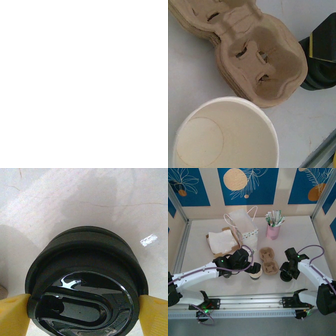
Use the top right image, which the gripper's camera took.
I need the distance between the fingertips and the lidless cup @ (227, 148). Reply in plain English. The lidless cup @ (227, 148) lies roughly 160 mm from the fingertips.
